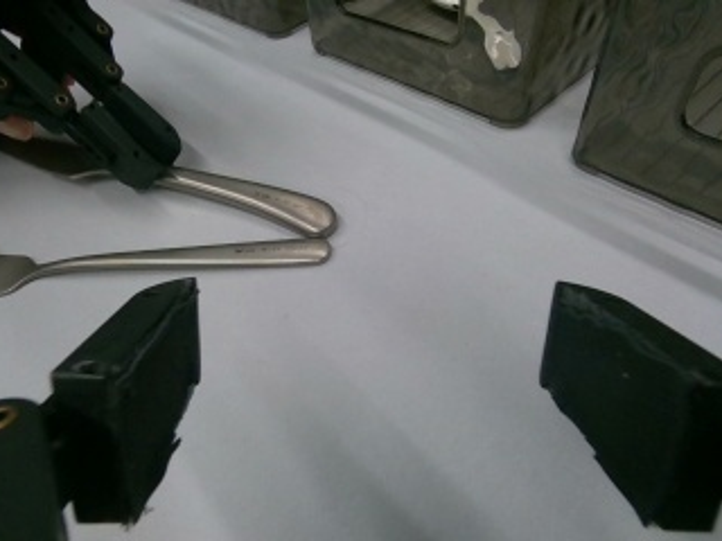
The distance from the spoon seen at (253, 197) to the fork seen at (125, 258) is 6 centimeters.
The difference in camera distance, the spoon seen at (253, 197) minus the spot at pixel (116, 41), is -14 centimeters.
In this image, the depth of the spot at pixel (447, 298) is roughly 18 centimeters.
